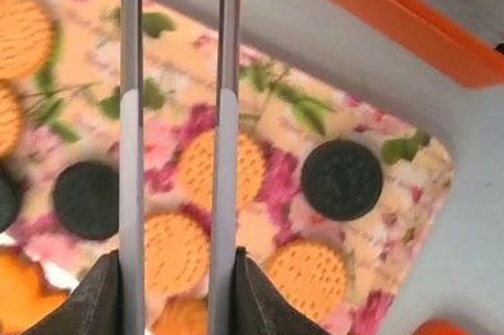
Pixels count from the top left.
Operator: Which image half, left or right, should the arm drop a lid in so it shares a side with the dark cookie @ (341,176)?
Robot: Right.
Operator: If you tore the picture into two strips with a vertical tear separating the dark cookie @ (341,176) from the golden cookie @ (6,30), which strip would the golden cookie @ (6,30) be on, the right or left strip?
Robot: Left.
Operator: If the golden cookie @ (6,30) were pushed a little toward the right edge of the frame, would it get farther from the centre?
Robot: No.
